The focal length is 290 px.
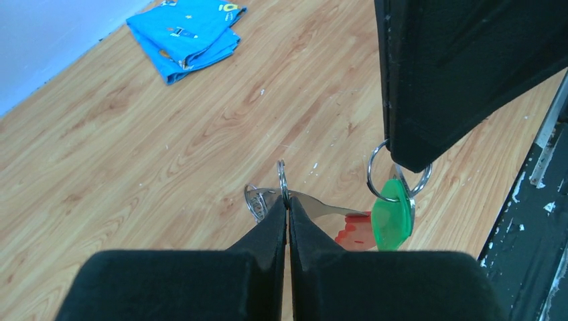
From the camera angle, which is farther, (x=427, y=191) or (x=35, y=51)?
(x=35, y=51)

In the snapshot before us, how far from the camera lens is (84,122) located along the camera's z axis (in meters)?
0.464

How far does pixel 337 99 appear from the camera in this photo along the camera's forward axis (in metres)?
0.429

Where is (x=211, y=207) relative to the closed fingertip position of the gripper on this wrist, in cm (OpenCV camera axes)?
(-9.9, 3.9, 22.4)

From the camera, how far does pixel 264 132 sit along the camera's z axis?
0.417 metres

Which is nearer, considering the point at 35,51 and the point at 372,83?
the point at 372,83

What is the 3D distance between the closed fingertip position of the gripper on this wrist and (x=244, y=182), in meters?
0.242

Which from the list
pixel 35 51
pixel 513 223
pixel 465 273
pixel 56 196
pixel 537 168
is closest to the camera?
pixel 465 273

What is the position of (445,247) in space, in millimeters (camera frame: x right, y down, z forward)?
(175, 94, 321)

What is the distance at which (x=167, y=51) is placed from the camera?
0.485 meters

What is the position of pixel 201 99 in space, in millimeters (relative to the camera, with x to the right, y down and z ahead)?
(-138, -102, 458)

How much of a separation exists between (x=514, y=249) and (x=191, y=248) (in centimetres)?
36.7

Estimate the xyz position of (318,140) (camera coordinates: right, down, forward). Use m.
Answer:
(0.041, -0.032, 0.401)

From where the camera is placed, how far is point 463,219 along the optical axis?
333mm

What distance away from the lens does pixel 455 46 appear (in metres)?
0.067

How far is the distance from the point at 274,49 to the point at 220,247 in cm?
33.4

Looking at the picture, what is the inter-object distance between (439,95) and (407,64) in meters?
0.013

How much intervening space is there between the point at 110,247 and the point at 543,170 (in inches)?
21.44

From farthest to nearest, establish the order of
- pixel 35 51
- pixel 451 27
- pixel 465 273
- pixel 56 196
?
pixel 35 51, pixel 56 196, pixel 451 27, pixel 465 273

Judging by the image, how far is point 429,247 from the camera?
12.74 inches

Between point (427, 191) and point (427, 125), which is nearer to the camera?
point (427, 125)

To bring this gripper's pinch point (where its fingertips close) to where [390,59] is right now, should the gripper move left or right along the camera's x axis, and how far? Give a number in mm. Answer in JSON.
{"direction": "right", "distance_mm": 27}

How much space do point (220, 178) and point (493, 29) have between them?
358 millimetres

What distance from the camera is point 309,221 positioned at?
0.107 metres

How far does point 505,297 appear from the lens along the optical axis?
29.3 cm

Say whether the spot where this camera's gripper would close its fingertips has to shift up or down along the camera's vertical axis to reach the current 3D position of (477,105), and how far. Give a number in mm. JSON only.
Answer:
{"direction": "up", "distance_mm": 34}

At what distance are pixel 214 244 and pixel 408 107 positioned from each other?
1.052 feet
